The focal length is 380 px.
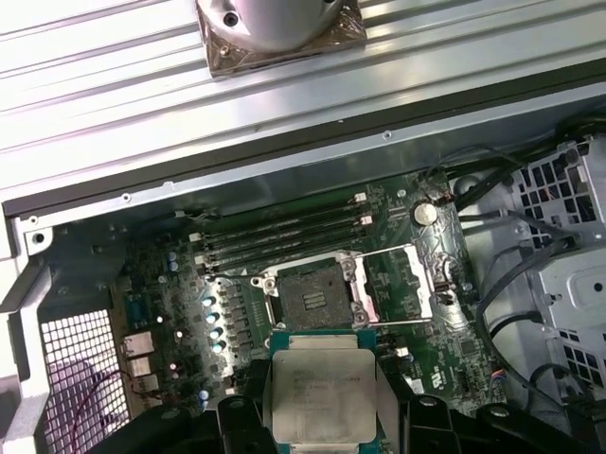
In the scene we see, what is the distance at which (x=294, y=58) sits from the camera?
37.4 centimetres

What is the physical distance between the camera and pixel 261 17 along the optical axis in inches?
12.82

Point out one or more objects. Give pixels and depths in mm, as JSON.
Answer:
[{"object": "cpu cover", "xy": [402, 278], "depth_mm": 333}]

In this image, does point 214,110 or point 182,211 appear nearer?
point 182,211

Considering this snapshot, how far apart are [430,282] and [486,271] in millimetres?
59

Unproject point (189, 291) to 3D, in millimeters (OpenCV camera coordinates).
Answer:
(-99, 54, 336)

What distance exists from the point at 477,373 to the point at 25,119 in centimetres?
49.6

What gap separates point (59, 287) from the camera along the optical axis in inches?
8.80

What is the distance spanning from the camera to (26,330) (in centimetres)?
20.4

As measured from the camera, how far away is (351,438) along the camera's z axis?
15.3 cm

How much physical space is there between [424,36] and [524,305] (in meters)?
0.278

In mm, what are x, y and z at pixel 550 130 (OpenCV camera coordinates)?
(210, -84, 312)

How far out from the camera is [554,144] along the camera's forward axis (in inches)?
11.72

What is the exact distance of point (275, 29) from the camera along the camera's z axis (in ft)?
1.109

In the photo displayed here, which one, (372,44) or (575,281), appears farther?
(372,44)

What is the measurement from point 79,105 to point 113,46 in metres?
0.070

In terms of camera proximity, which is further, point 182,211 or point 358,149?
point 182,211

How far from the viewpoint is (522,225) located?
34.4 cm
